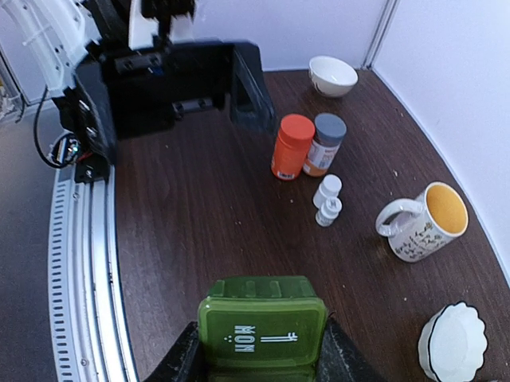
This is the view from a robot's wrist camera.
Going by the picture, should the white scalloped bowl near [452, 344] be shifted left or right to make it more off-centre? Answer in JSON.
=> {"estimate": "right"}
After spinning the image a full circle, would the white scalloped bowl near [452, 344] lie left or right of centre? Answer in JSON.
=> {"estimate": "right"}
